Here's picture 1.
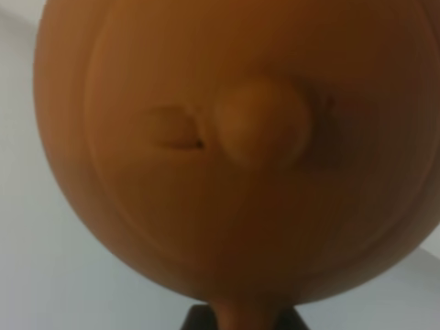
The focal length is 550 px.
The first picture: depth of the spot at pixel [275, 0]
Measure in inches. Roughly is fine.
3 in
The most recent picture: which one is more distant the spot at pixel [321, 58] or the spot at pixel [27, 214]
The spot at pixel [27, 214]
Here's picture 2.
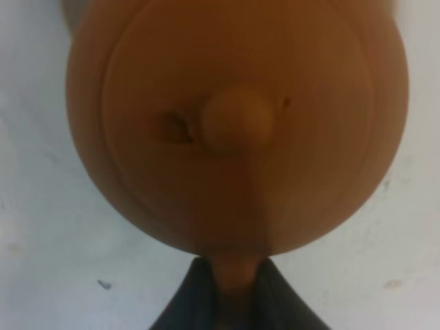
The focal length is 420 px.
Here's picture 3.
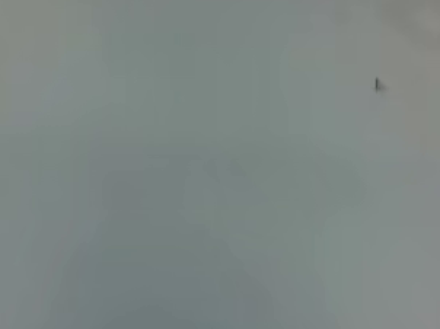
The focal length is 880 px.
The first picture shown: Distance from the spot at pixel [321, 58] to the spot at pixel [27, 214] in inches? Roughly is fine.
14 in
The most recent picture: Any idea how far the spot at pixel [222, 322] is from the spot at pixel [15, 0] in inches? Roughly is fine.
7 in
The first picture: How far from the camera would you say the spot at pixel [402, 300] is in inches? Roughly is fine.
16 in
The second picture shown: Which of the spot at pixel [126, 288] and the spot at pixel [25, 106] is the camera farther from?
The spot at pixel [126, 288]
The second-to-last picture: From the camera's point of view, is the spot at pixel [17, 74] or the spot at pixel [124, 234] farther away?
The spot at pixel [124, 234]
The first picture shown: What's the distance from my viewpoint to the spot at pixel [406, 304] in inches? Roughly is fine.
16 in
